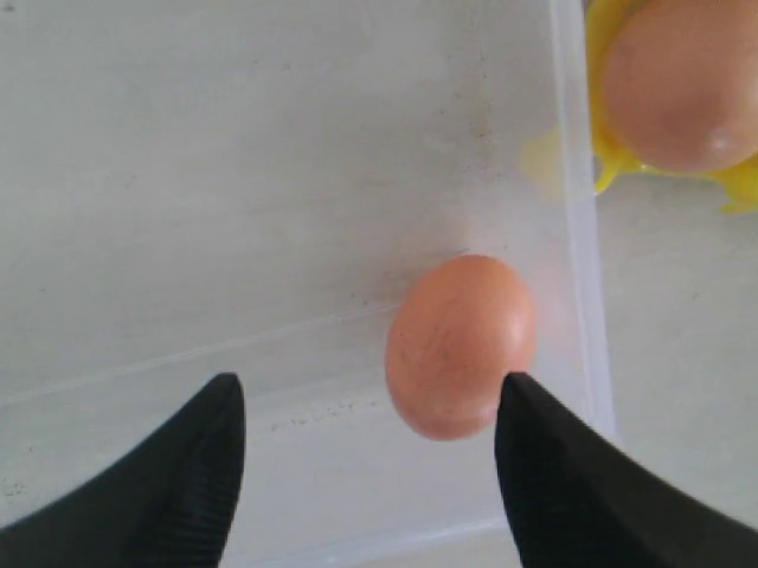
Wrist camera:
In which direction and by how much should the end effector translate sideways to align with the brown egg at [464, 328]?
0.025 meters to the right

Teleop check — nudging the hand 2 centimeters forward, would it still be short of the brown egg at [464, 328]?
Yes

